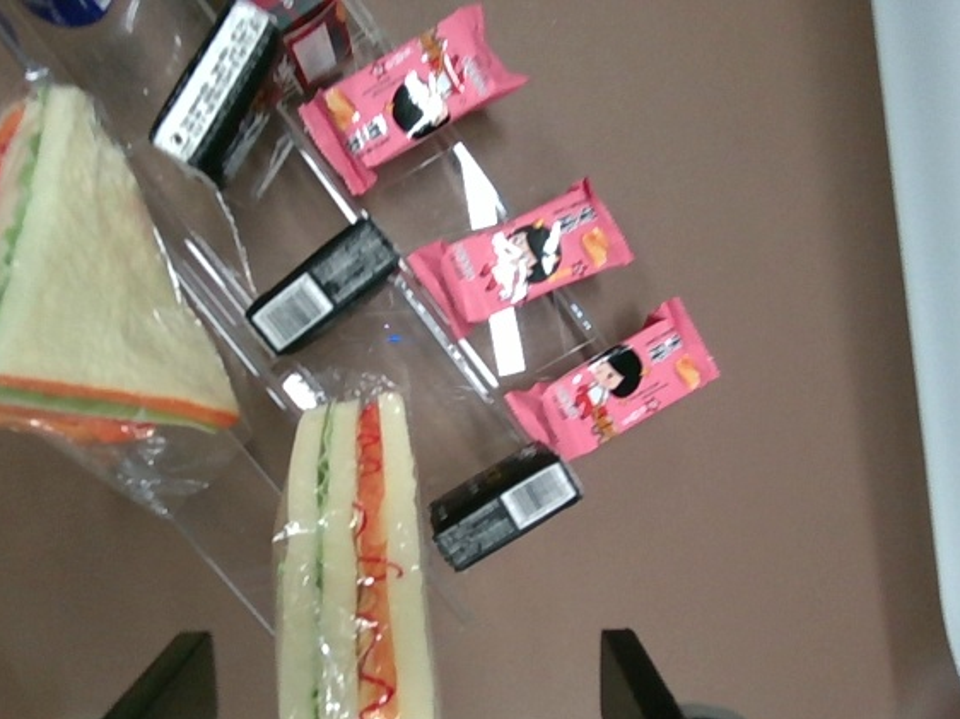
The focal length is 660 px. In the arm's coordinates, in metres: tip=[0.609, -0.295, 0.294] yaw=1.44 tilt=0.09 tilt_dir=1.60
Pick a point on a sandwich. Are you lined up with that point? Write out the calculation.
Sandwich: pixel (354, 590)
Spot straight below the gripper: (407, 523)
Gap right in the image ≈ -0.020 m
Gap up in the image ≈ -0.020 m
Image right, in the arm's axes = (cos(yaw), sin(yaw)) = (cos(1.44), sin(1.44)) = (0.130, 0.991)
Image up, in the arm's axes = (-sin(yaw), cos(yaw)) = (-0.991, 0.130)
Move = gap right × image right + gap up × image up = -0.020 × (0.130, 0.991) + (-0.020) × (-0.991, 0.130) = (0.017, -0.022) m
Goal = tip + move = (0.609, -0.295) + (0.017, -0.022) = (0.626, -0.317) m
Distance to move = √(0.017² + (-0.022)²) = 0.028 m
Lined up (within 0.02 m)? 0.028 ≥ 0.02, so no
